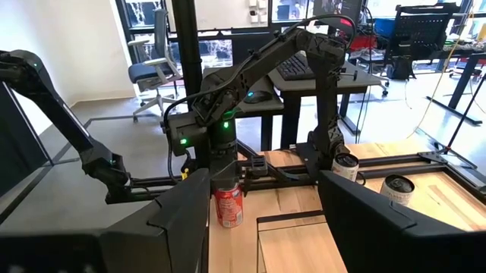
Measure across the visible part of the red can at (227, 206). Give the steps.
Real span ≈ 5.8 cm
Edges: (217, 208), (241, 205)
Span in pixels = sqrt((241 - 217)^2 + (208 - 205)^2) = 24 px
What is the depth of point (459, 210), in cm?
63.5
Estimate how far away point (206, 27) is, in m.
3.002
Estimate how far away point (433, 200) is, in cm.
66.5
